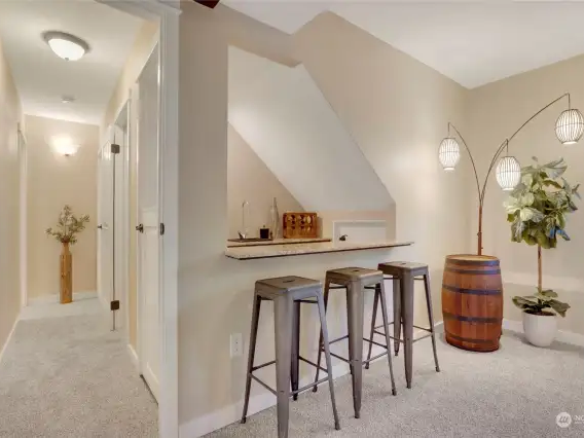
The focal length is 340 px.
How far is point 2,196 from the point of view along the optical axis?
103 inches

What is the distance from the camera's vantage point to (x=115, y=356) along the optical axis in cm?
266

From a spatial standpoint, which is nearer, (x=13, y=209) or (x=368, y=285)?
(x=368, y=285)

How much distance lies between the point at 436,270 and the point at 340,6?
90.0 inches

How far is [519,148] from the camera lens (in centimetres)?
318

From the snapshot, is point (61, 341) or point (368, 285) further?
point (61, 341)

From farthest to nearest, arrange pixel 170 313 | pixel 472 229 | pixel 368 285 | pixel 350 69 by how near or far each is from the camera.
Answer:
pixel 472 229, pixel 350 69, pixel 368 285, pixel 170 313

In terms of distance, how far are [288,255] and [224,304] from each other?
0.44m

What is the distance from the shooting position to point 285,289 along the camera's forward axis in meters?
1.61

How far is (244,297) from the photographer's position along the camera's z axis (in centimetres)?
188

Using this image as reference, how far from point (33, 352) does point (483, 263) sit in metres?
3.56

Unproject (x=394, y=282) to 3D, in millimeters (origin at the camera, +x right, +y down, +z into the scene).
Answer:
(710, 438, 2350)

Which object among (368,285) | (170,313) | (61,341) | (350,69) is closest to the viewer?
(170,313)

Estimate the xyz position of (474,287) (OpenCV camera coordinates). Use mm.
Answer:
(1385, 518, 2552)

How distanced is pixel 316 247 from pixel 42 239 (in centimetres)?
390

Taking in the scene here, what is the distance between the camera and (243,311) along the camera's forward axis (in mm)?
1876

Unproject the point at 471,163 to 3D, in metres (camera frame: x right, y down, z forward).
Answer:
(1.86, -0.57, 3.49)

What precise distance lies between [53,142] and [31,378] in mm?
3165

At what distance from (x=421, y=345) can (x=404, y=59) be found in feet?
7.80

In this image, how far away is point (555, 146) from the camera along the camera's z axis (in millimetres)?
2952

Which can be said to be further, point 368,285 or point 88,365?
point 88,365

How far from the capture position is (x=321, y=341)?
81.6 inches

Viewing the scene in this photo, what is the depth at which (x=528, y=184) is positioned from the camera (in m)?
2.76
